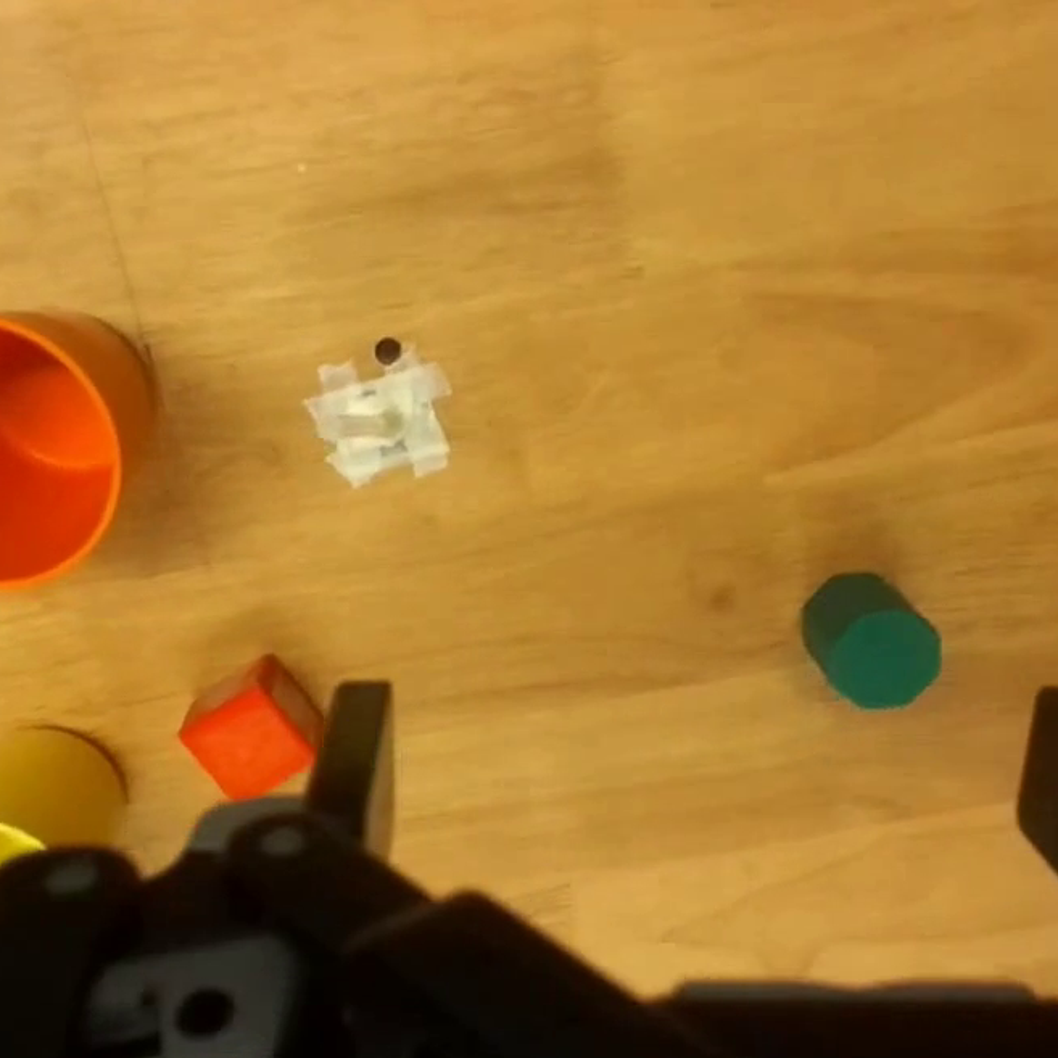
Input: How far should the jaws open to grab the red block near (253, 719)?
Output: approx. 1.7 in
